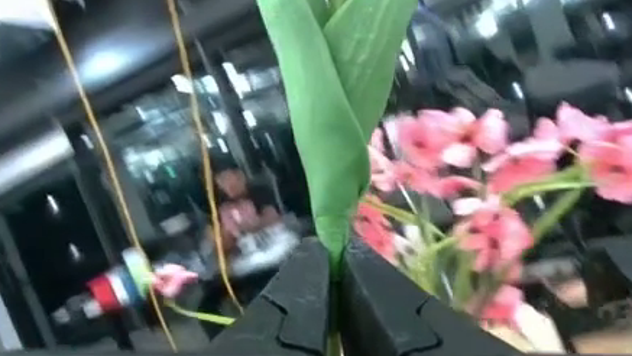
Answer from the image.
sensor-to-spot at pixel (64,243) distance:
11.1 ft
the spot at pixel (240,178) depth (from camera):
10.4 ft
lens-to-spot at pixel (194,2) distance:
10.1 ft
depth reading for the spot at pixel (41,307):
11.2 ft
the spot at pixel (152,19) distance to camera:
10.2 ft
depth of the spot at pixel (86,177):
10.9 ft
